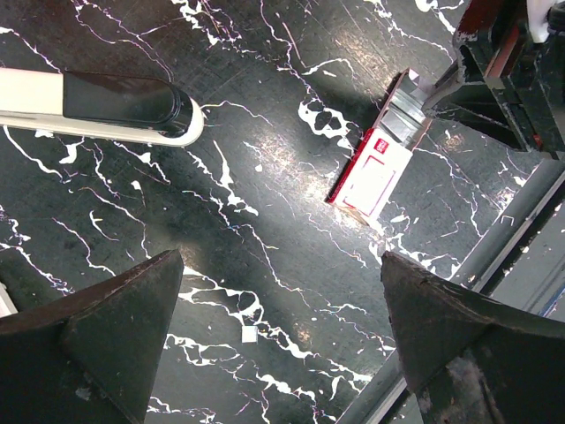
Relative to the camera, the black marbled table seen at x=265, y=168 sits at a depth of 26.5 centimetres.
Depth comparison of the point at x=474, y=349 and the point at x=82, y=183: the farther is the point at x=82, y=183.
Comparing the point at x=49, y=222 with the point at x=451, y=225, the nearer to the camera is the point at x=49, y=222.
The camera depth at the point at x=376, y=284 is 29.6 centimetres.
The distance between the lens and the point at x=324, y=267 is 28.5 centimetres.
Measured from the camera, the point at x=214, y=407 is 28.3 centimetres away.
